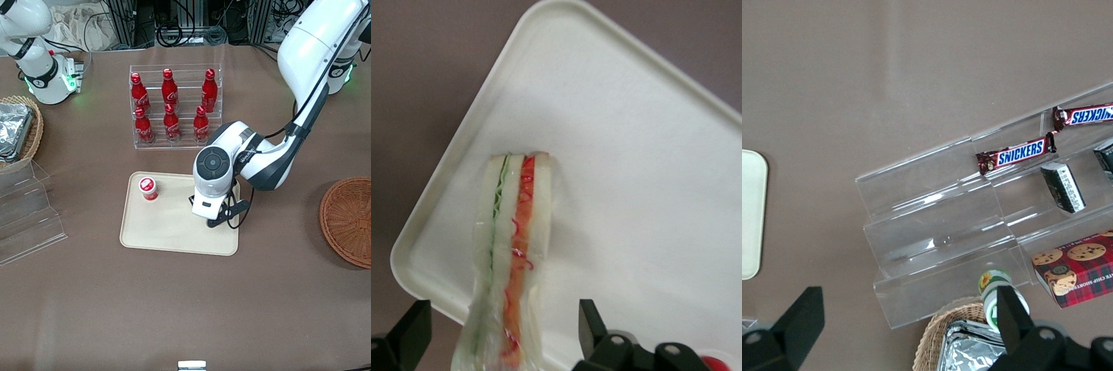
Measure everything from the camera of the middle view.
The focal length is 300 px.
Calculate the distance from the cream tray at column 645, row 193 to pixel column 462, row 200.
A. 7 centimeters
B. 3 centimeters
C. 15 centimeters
C

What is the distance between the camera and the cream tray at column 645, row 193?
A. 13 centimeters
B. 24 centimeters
B

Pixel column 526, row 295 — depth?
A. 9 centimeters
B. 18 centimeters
B

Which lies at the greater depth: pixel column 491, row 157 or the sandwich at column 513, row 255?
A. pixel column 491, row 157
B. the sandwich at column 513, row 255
A

